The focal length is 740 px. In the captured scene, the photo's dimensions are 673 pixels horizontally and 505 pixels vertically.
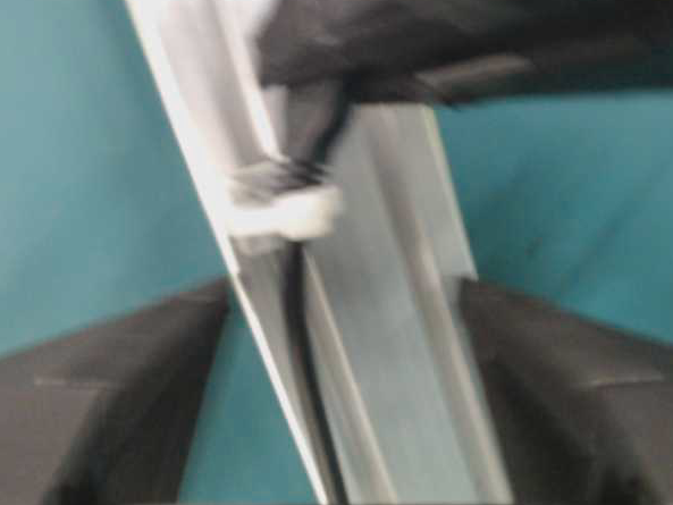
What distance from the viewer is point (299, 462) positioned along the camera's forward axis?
0.732 feet

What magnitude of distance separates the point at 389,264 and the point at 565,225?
7.4 cm

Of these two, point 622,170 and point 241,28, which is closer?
point 241,28

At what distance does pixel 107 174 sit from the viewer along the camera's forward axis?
0.196 meters

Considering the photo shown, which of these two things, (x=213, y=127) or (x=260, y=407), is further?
(x=260, y=407)

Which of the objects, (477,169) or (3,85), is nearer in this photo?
(3,85)

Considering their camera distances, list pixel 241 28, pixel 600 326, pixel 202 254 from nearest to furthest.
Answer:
pixel 600 326
pixel 241 28
pixel 202 254

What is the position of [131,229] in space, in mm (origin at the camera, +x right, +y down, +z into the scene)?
(-56, -6, 200)

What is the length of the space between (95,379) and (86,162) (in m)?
0.112

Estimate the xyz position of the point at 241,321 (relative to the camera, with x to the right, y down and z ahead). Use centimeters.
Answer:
(-2.7, 2.0, 21.2)

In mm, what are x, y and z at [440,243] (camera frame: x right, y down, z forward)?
(26, -2, 184)

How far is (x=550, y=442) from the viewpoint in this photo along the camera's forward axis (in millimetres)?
114

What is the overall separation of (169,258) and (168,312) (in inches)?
3.17

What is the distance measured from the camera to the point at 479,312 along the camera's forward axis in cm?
14.3

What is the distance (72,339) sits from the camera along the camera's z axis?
11.0 centimetres

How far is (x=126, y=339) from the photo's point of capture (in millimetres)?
111

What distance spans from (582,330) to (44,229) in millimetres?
142

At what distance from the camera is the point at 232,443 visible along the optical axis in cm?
21.7

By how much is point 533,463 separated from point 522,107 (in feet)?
0.412

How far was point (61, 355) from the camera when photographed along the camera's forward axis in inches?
4.06

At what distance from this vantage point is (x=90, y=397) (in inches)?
3.58

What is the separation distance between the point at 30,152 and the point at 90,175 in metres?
0.016

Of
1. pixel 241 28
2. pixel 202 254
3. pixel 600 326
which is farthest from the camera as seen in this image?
pixel 202 254
